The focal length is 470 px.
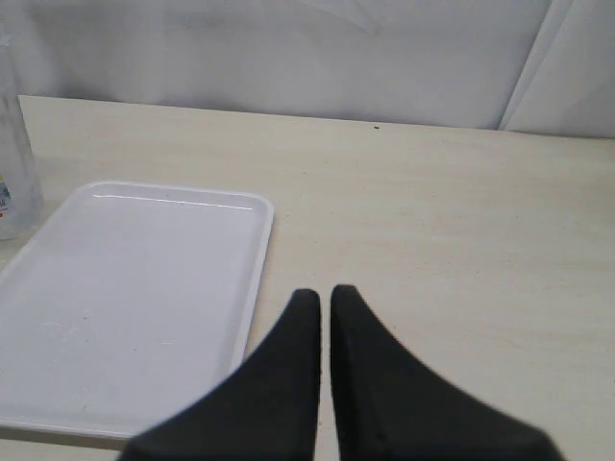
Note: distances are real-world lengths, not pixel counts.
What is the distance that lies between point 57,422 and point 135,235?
18.2cm

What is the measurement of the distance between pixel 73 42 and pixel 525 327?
638 mm

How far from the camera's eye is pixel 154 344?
0.327 meters

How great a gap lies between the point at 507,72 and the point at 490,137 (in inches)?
3.50

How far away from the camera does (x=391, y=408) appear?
0.208 feet

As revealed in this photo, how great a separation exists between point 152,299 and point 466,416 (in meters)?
0.335

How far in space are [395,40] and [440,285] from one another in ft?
1.209

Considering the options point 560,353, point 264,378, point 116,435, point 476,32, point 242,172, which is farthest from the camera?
point 476,32

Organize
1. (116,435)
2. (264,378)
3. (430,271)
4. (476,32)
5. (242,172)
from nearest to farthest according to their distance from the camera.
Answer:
(264,378) → (116,435) → (430,271) → (242,172) → (476,32)

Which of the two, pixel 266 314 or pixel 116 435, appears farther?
pixel 266 314

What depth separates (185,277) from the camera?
0.386 metres

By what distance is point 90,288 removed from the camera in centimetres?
36.8

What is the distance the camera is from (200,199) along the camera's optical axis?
474 mm

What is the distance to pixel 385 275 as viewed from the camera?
1.346ft

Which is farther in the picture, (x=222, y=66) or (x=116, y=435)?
(x=222, y=66)

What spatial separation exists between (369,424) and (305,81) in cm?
63.6

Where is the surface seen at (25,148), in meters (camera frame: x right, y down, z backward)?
(-0.240, -0.054, -0.409)

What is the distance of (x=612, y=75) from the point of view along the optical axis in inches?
25.23

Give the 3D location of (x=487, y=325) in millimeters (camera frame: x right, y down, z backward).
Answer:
(142, 89, -373)

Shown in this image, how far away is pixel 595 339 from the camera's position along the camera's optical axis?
37.2 cm

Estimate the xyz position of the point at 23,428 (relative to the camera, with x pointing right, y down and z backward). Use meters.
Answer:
(-0.158, 0.122, -0.267)

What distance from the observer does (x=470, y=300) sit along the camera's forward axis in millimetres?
393
